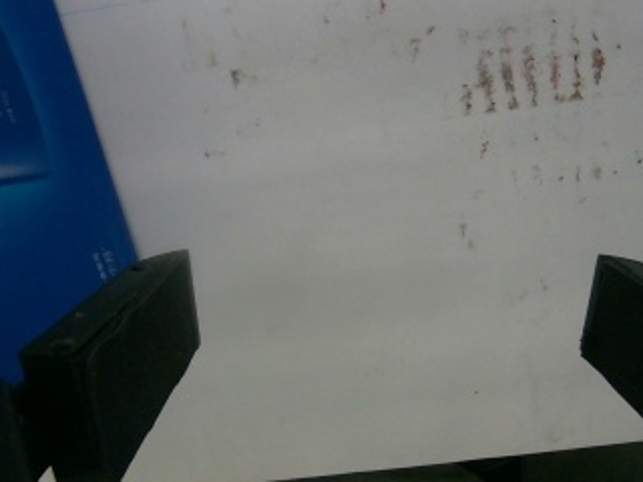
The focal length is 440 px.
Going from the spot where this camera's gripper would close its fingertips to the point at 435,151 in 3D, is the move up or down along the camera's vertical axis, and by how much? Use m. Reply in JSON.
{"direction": "up", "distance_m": 0.054}

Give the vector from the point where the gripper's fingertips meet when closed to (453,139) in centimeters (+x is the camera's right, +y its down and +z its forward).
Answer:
(5.3, -6.0, 11.3)

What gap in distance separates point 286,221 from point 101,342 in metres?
0.180

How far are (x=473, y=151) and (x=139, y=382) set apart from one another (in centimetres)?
20.0

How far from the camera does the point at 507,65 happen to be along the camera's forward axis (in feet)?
0.697

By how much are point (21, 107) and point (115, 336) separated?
6.33 inches

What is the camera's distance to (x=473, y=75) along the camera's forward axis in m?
0.215

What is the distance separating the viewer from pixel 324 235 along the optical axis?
9.63 inches

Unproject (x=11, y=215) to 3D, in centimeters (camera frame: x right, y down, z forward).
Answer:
(-11.7, -0.9, 16.9)

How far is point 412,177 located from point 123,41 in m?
0.162

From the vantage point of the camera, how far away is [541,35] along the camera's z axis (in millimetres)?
207

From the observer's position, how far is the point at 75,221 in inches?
8.04

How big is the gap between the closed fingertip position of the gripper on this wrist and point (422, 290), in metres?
0.147

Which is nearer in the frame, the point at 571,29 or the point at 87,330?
the point at 87,330

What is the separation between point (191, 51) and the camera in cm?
22.0

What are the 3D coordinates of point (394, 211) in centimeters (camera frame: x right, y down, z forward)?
(4.1, -1.6, 23.8)

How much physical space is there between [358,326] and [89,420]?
206mm

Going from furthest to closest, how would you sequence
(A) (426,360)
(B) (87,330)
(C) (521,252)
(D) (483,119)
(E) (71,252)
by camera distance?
1. (A) (426,360)
2. (C) (521,252)
3. (D) (483,119)
4. (E) (71,252)
5. (B) (87,330)

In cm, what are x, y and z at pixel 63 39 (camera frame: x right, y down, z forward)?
(-12.6, -9.9, 21.7)

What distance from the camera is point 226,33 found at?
0.216m

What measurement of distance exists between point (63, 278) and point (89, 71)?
0.108 meters

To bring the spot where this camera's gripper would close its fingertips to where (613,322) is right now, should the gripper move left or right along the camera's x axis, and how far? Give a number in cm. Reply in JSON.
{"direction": "right", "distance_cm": 4.3}

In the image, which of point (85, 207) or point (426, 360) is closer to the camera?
point (85, 207)

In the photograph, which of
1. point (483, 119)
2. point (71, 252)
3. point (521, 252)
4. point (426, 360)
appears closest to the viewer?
point (71, 252)

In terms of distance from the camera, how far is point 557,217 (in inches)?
9.22

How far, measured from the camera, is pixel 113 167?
239 millimetres

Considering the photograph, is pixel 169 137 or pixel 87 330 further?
pixel 169 137
